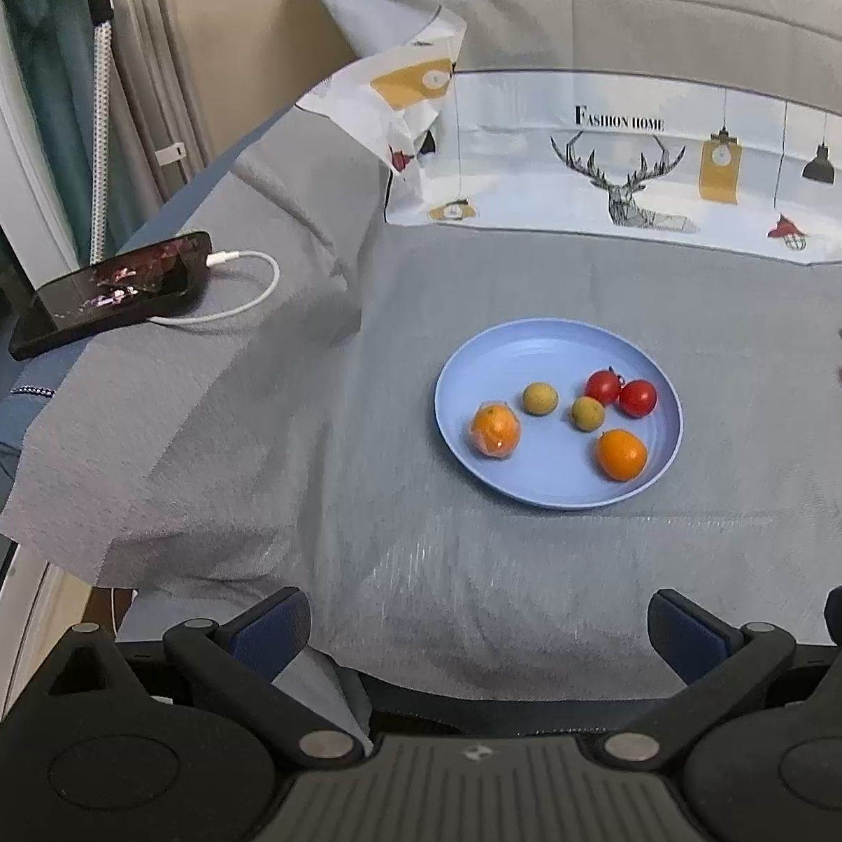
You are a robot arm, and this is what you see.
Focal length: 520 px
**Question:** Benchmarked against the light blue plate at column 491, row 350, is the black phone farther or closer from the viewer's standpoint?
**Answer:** Closer.

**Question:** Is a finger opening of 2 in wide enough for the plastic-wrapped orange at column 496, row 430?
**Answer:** Yes.

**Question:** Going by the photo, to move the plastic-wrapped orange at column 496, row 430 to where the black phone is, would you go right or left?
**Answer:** Left.

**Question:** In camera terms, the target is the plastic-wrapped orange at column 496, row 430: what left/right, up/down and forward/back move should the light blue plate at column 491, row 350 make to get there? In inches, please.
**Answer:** Right: 0.1 in, down: 3.0 in and back: 3.0 in.

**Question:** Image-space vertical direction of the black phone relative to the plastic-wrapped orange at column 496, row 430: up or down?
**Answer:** Up.

